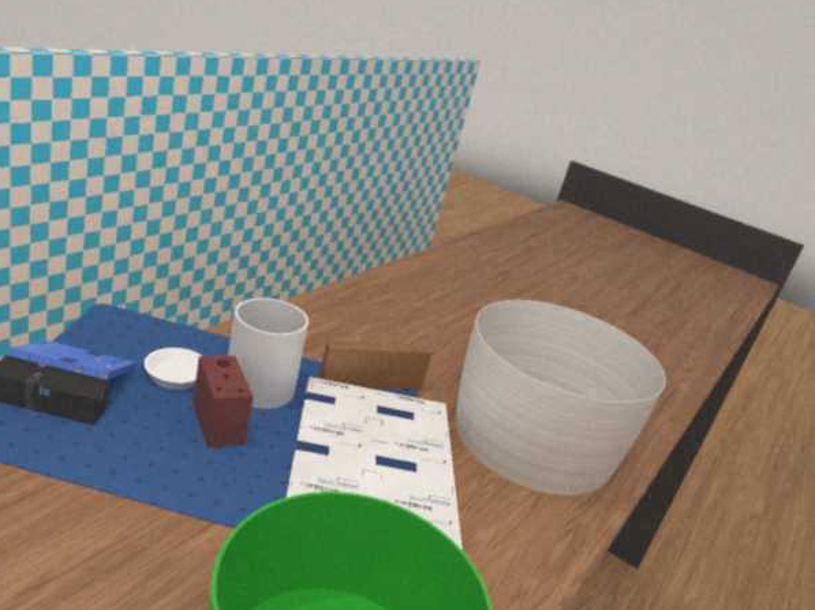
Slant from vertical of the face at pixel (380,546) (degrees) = 6 degrees
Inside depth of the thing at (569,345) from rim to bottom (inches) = 5.3 inches
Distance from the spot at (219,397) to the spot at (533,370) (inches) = 17.5 inches
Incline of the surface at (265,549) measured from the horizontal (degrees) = 84 degrees
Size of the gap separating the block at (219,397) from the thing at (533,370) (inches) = 9.8 inches
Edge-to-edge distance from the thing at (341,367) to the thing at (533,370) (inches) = 1.8 inches
